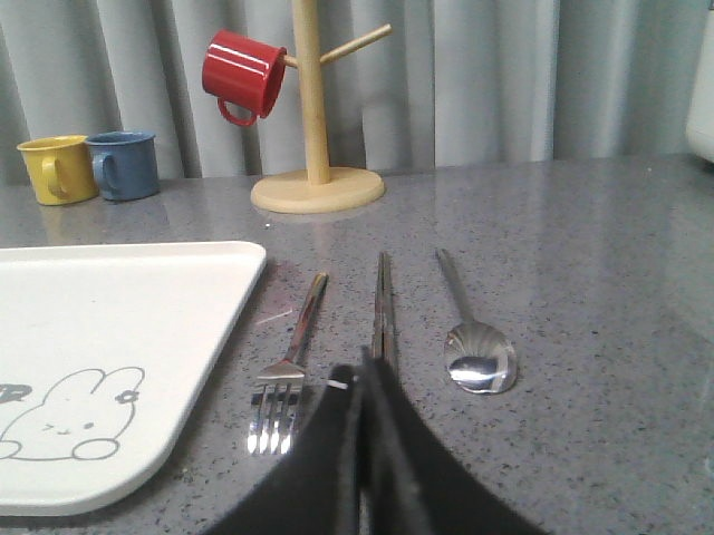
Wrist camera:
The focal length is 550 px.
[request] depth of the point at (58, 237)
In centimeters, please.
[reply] 53cm
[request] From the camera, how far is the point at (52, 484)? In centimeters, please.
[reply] 23cm
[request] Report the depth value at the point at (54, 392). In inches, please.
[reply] 11in
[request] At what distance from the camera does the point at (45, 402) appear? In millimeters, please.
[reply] 282mm
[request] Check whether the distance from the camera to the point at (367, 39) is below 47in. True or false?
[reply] True
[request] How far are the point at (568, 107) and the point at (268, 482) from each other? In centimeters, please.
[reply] 70cm
